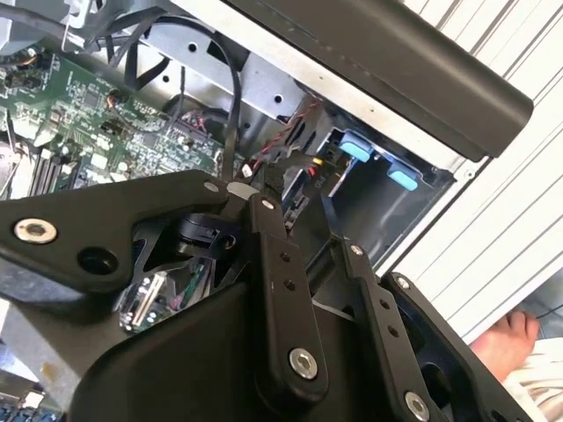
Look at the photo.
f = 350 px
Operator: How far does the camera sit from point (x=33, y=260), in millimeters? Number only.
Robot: 59
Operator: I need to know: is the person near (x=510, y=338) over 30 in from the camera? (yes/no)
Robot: no
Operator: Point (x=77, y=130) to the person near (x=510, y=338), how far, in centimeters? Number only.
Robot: 72.2
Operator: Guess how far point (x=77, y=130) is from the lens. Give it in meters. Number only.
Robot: 0.318
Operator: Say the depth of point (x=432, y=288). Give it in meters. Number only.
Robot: 0.424
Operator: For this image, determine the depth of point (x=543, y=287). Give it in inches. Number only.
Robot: 26.5
